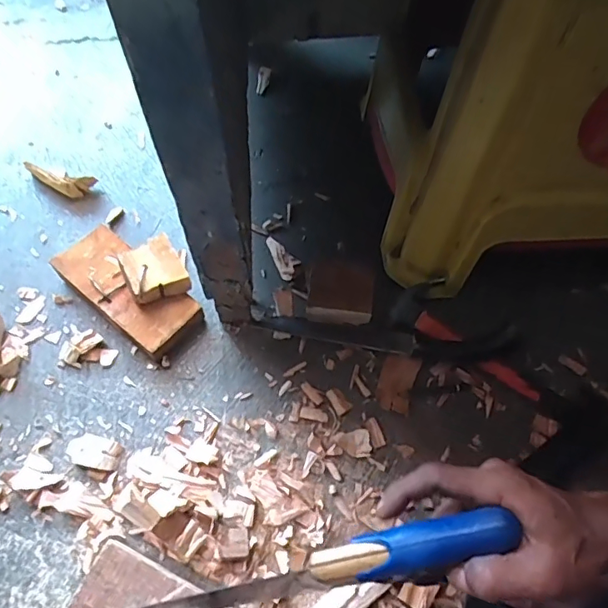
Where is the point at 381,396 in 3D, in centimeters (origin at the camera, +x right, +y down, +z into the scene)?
(8.6, 10.1, 58.2)

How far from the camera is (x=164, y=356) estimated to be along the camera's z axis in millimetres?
603

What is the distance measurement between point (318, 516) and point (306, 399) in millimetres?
121

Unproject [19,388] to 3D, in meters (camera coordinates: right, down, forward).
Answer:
(-0.313, 0.093, 0.582)

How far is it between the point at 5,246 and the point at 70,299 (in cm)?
12.3

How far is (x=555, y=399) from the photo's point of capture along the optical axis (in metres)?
0.57

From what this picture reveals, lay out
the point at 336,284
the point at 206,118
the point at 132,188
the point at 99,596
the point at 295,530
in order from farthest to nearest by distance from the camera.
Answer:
the point at 132,188 > the point at 336,284 > the point at 295,530 > the point at 99,596 > the point at 206,118

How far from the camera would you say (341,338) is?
61.1 cm

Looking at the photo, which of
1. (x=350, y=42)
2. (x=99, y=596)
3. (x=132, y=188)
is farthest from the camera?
(x=350, y=42)

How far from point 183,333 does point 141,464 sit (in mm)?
150

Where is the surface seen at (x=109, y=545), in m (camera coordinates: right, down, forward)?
(-0.181, 0.225, 0.493)

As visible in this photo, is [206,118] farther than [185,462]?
No

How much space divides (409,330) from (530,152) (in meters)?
0.22

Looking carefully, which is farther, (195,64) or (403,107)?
(403,107)

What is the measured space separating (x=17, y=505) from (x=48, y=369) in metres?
0.14

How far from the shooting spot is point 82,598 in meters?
0.47

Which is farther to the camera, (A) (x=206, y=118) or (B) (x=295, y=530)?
(B) (x=295, y=530)

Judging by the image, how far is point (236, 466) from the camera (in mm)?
551

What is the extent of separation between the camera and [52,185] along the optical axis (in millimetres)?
690

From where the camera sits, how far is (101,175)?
0.72 meters

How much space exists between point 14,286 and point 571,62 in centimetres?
62.4

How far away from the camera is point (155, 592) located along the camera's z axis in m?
0.47

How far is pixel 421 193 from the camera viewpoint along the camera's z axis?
1.816ft
